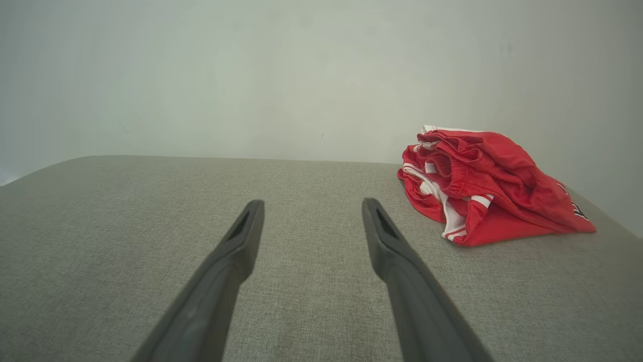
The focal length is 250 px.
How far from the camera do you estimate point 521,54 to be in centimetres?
44.5

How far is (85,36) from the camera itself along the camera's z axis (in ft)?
1.760

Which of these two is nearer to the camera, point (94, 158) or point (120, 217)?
point (120, 217)

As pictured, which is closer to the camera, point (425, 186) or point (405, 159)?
point (425, 186)

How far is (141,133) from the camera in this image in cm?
62.4

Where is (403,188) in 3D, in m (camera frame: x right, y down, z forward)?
(0.111, 0.014, 0.335)

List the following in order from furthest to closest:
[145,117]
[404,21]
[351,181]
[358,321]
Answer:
[145,117]
[404,21]
[351,181]
[358,321]

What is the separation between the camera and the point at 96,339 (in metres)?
0.171

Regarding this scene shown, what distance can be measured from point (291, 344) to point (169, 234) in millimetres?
174

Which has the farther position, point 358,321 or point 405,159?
point 405,159

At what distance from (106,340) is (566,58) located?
749mm

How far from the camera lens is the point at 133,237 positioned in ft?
0.830

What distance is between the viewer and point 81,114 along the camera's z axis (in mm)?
623

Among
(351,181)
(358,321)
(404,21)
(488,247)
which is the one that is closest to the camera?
(358,321)

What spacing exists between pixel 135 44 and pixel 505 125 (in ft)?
2.675

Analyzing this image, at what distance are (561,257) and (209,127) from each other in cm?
65.1

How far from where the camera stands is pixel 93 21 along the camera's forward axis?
52.0cm

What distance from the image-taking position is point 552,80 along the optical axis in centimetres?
45.4

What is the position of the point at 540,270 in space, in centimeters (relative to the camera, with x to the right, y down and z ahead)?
(19.8, 8.3, 21.5)

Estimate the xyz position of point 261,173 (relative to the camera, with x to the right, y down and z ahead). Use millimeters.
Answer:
(-92, -8, 383)

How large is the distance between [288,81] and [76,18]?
0.510 metres

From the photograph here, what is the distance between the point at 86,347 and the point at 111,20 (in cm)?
65.1

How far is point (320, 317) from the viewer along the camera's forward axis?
182 mm
